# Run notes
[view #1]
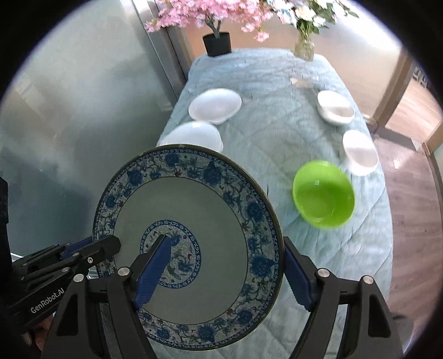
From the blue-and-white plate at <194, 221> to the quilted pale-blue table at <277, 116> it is 14 in.
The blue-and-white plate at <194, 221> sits 5 in from the camera.
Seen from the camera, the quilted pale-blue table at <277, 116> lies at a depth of 15 in.
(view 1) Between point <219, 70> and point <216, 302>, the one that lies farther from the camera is point <219, 70>.
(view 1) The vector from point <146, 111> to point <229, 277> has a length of 39 in.
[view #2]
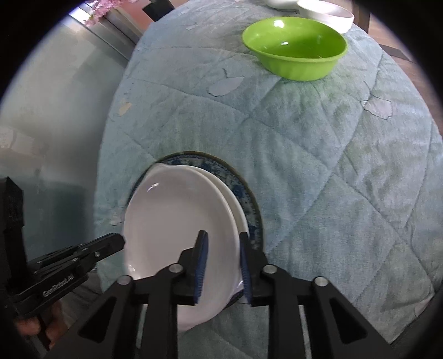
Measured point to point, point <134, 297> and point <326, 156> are 7 in apart.
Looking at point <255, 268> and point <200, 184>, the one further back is point <200, 184>.
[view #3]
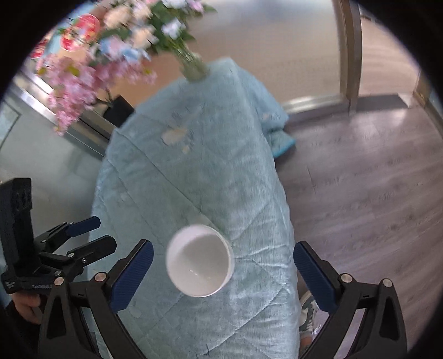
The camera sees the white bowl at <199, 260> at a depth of 9 in.
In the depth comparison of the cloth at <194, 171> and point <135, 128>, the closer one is the cloth at <194, 171>.
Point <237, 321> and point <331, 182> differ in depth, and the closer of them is point <237, 321>.
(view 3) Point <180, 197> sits 12 in from the camera.
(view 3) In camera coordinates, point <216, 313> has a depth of 8 in.
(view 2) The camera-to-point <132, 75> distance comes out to 12 in.
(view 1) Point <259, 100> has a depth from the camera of 16 in.
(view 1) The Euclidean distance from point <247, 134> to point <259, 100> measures 5 in.
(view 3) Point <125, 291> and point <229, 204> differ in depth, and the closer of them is point <125, 291>.
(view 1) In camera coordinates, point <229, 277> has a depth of 5 in.
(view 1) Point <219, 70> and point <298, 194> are 21 in apart.
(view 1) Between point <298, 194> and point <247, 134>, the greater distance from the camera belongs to point <247, 134>.
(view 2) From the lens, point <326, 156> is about 5 in away.
